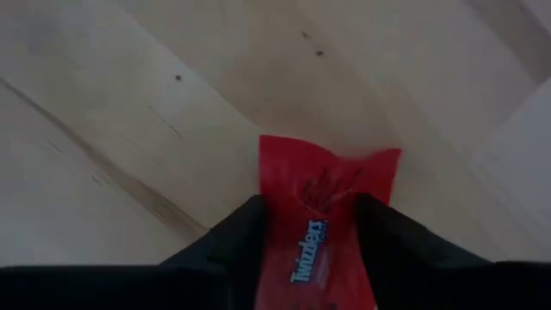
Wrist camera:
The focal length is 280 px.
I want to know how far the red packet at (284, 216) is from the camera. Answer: 3.9 inches.
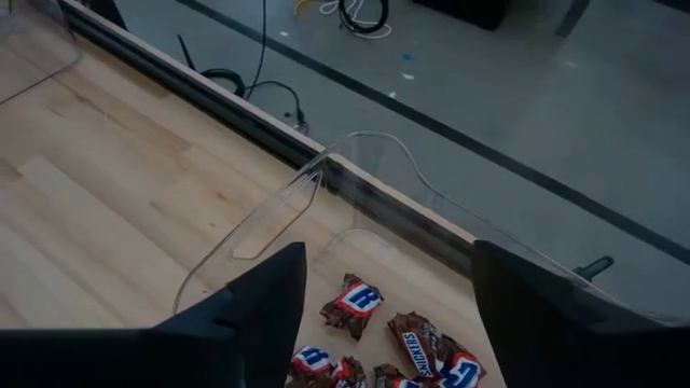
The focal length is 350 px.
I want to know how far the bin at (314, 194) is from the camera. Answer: 12.8 inches.
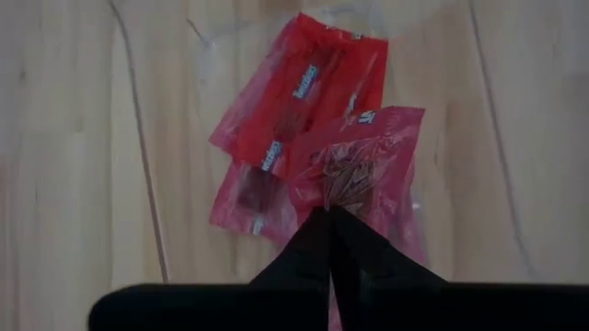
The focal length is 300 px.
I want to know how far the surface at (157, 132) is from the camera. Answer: 8.6 inches.
